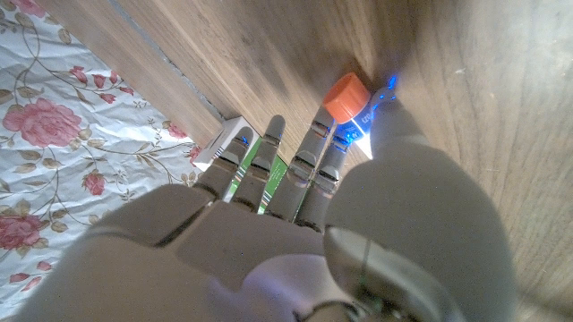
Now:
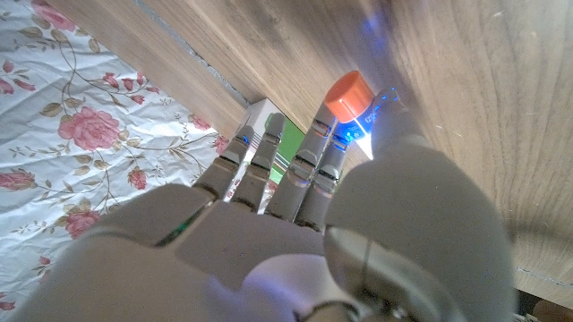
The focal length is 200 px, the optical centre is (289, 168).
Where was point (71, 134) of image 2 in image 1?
[18, 126]
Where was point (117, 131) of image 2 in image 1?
[78, 129]
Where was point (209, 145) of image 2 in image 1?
[183, 154]
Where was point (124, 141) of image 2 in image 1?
[84, 141]
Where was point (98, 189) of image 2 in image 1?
[44, 190]
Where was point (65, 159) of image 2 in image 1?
[6, 153]
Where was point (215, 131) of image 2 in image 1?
[191, 141]
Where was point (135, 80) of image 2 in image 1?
[108, 78]
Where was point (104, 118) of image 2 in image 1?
[64, 113]
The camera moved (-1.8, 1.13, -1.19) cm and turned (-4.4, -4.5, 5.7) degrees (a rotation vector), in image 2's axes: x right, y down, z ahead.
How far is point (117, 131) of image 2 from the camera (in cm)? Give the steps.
Match in image 1: (78, 129)
Lens distortion: small
With the camera's turn undone = (78, 129) rotated by (4.4, 4.5, -5.7) degrees = (103, 136)
Shift in x = 103 - 117 = -14 px
Pixels from centre = 103 - 289 = -186 px
Depth = (focal length * move right - pixels from centre * move ahead) / shift = (200 * (-1.8) - (-186) * (-1.19)) / (-14) = (-360 - 221.34) / (-14) = -581.34 / (-14) = 41.5 cm
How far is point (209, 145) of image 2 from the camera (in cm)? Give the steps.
Match in image 1: (183, 154)
Lens distortion: small
With the camera's turn undone = (183, 154) rotated by (4.4, 4.5, -5.7) degrees = (200, 149)
Shift in x = 200 - 209 = -9 px, too small to triangulate
Depth by eye: about 53.9 cm
